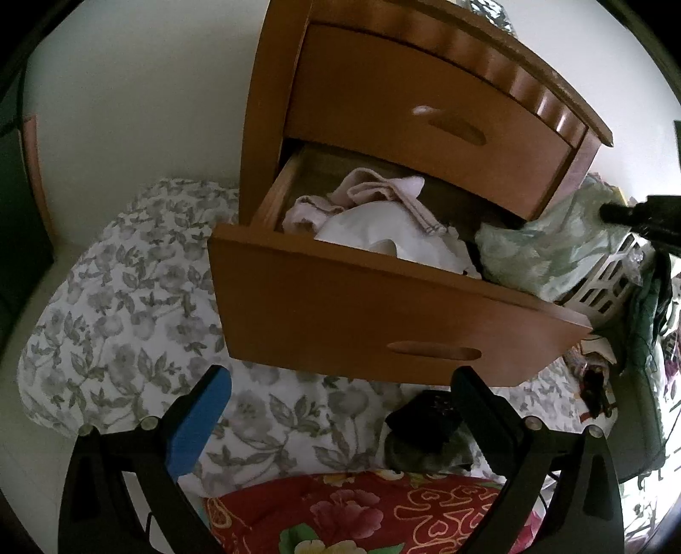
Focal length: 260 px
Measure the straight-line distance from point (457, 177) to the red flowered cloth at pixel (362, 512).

About 15.0 inches

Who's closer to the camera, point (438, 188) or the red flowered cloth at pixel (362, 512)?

The red flowered cloth at pixel (362, 512)

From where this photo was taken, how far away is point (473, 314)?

About 7.0 inches

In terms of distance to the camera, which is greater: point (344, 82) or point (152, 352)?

Point (152, 352)

